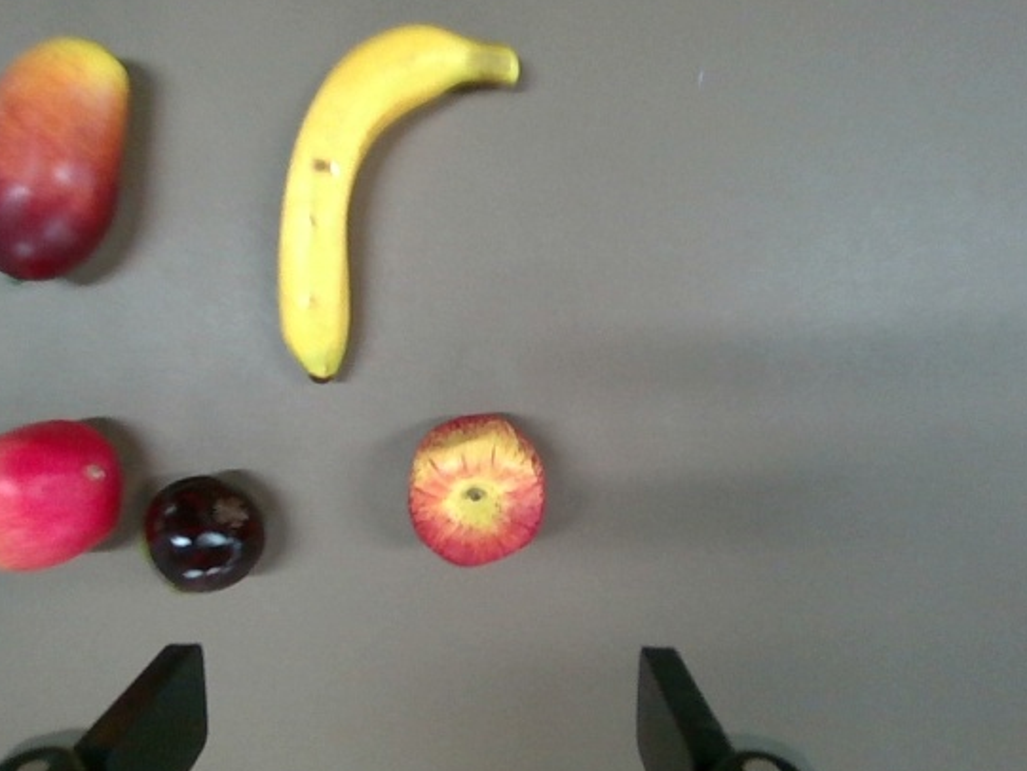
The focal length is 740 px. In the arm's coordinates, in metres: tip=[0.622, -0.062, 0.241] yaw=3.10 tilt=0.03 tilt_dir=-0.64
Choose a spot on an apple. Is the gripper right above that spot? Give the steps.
Apple: pixel (475, 471)
Where the gripper would land: (455, 515)
Error right in the image ≈ 0.010 m
Error up in the image ≈ 0.019 m
Image right, in the arm's axes = (cos(yaw), sin(yaw)) = (cos(3.10), sin(3.10)) = (-0.999, 0.042)
Image up, in the arm's axes = (-sin(yaw), cos(yaw)) = (-0.042, -0.999)
Move = error right × image right + error up × image up = 0.010 × (-0.999, 0.042) + 0.019 × (-0.042, -0.999) = (-0.011, -0.019) m
Goal = tip + move = (0.622, -0.062) + (-0.011, -0.019) = (0.611, -0.081) m
Length of the move = √((-0.011)² + (-0.019)²) = 0.022 m
Lined up (within 0.02 m)? 0.022 ≥ 0.02, so no
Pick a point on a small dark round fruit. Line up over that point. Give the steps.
Small dark round fruit: pixel (205, 534)
Where the gripper would land: (455, 515)
Error right in the image ≈ -0.125 m
Error up in the image ≈ -0.012 m
Image right, in the arm's axes = (cos(yaw), sin(yaw)) = (cos(3.10), sin(3.10)) = (-0.999, 0.042)
Image up, in the arm's axes = (-sin(yaw), cos(yaw)) = (-0.042, -0.999)
Move = error right × image right + error up × image up = -0.125 × (-0.999, 0.042) + (-0.012) × (-0.042, -0.999) = (0.125, 0.007) m
Goal = tip + move = (0.622, -0.062) + (0.125, 0.007) = (0.747, -0.055) m
Length of the move = √(0.125² + 0.007²) = 0.125 m
Already lined up (within 0.02 m)? 0.125 ≥ 0.02, so no
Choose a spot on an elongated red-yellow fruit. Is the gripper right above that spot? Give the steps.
Elongated red-yellow fruit: pixel (50, 143)
Where the gripper would land: (455, 515)
Error right in the image ≈ -0.189 m
Error up in the image ≈ 0.178 m
Image right, in the arm's axes = (cos(yaw), sin(yaw)) = (cos(3.10), sin(3.10)) = (-0.999, 0.042)
Image up, in the arm's axes = (-sin(yaw), cos(yaw)) = (-0.042, -0.999)
Move = error right × image right + error up × image up = -0.189 × (-0.999, 0.042) + 0.178 × (-0.042, -0.999) = (0.181, -0.186) m
Goal = tip + move = (0.622, -0.062) + (0.181, -0.186) = (0.803, -0.248) m
Length of the move = √(0.181² + (-0.186)²) = 0.260 m
Lined up (within 0.02 m)? 0.260 ≥ 0.02, so no
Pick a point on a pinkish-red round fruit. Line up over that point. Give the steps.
Pinkish-red round fruit: pixel (33, 496)
Where the gripper would land: (455, 515)
Error right in the image ≈ -0.202 m
Error up in the image ≈ 0.011 m
Image right, in the arm's axes = (cos(yaw), sin(yaw)) = (cos(3.10), sin(3.10)) = (-0.999, 0.042)
Image up, in the arm's axes = (-sin(yaw), cos(yaw)) = (-0.042, -0.999)
Move = error right × image right + error up × image up = -0.202 × (-0.999, 0.042) + 0.011 × (-0.042, -0.999) = (0.201, -0.019) m
Goal = tip + move = (0.622, -0.062) + (0.201, -0.019) = (0.823, -0.081) m
Length of the move = √(0.201² + (-0.019)²) = 0.202 m
Already lined up (within 0.02 m)? 0.202 ≥ 0.02, so no
